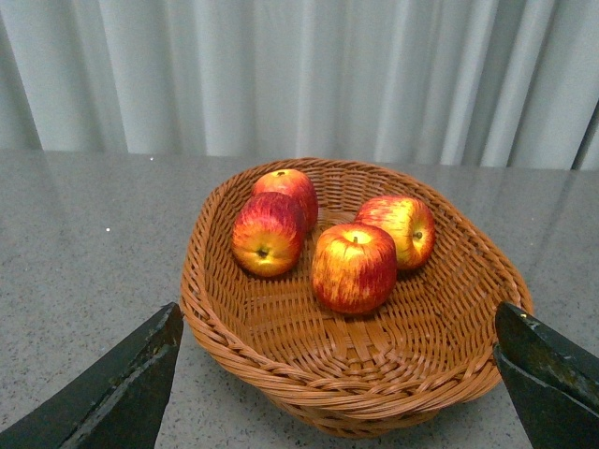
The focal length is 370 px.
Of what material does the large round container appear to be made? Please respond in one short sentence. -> It appears to be made of woven wicker.
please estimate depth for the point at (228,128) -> 65 cm.
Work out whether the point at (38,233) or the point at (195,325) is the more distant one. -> The point at (38,233).
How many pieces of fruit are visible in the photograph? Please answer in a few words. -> Four pieces of fruit.
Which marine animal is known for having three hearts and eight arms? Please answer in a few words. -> The octopus.
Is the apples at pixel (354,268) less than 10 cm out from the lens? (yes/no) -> No.
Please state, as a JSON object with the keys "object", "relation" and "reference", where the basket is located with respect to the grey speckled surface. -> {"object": "basket", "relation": "on", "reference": "grey speckled surface"}
